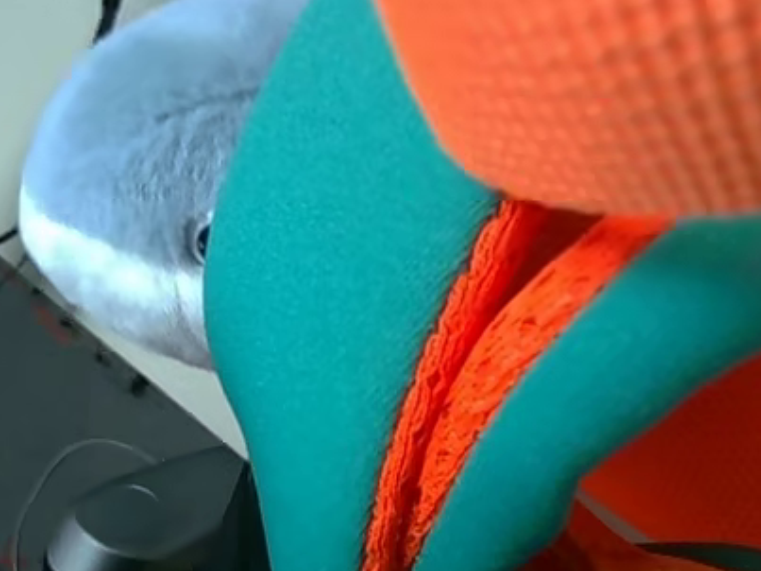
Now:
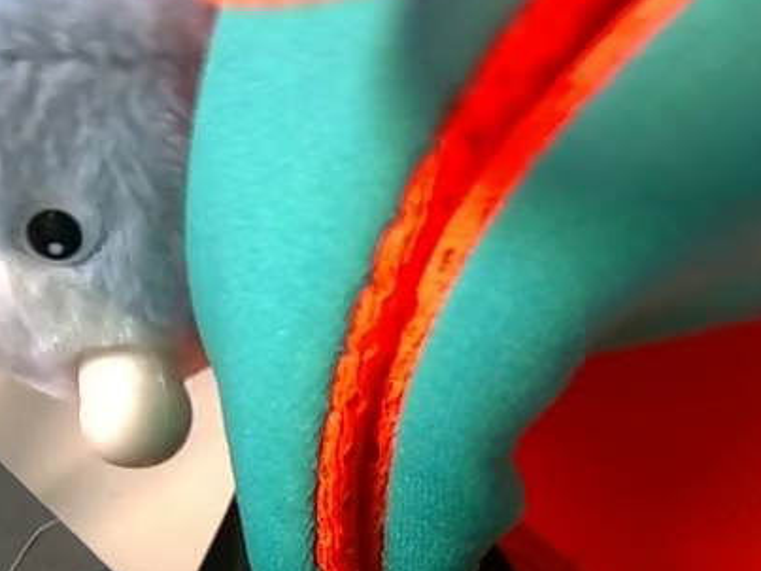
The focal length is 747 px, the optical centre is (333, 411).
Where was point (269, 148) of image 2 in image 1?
moved
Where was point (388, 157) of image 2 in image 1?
moved
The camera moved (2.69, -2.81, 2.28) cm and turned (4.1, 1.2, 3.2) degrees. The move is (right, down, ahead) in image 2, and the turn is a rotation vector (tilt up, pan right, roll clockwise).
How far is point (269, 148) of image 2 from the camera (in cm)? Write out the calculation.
Same point in image 1: it moved, so can't triangulate
Depth by eye ≈ 6.0 cm
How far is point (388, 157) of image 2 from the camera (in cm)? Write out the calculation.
Same point in image 1: it moved, so can't triangulate
Depth by eye ≈ 5.8 cm
